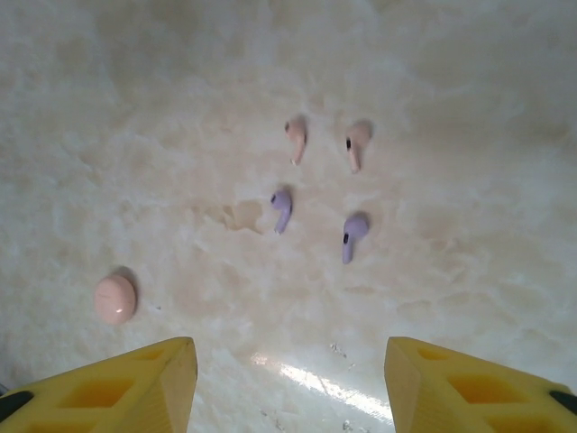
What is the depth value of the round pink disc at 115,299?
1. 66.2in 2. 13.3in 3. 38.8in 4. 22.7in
2. 13.3in

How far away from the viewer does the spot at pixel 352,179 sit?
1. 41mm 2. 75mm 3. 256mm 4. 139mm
3. 256mm

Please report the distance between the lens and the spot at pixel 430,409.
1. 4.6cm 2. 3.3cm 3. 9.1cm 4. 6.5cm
4. 6.5cm

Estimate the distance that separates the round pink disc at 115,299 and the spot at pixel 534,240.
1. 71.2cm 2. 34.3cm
2. 34.3cm

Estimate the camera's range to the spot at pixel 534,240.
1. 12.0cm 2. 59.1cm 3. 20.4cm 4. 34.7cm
3. 20.4cm

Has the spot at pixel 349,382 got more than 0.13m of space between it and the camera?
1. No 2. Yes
2. Yes

